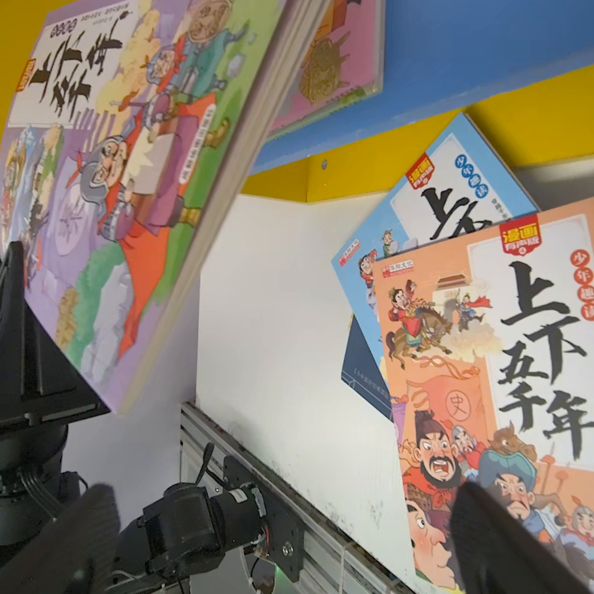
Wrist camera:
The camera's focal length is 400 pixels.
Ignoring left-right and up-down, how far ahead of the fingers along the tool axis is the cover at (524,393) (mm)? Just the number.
139
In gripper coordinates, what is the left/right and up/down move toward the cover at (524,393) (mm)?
right: 156, then down: 89
